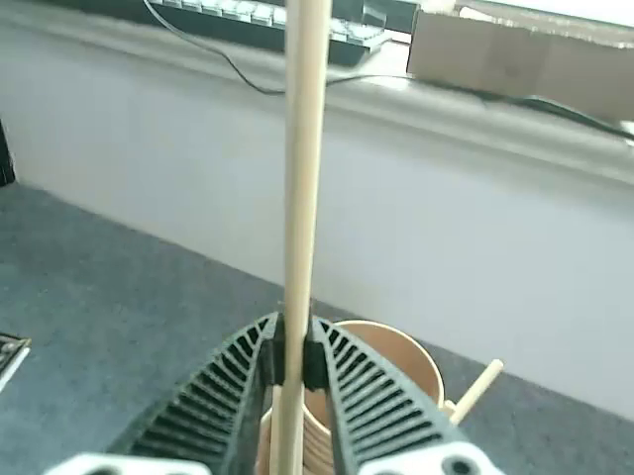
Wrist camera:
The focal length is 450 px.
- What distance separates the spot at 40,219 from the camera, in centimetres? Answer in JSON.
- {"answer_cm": 68.7}
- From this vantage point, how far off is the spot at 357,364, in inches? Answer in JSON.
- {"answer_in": 4.1}
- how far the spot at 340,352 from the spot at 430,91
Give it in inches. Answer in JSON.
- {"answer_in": 12.7}
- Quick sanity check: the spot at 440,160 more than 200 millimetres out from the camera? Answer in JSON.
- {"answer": true}
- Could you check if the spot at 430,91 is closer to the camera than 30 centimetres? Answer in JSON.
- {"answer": false}
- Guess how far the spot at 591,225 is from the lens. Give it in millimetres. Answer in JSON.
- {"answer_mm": 379}
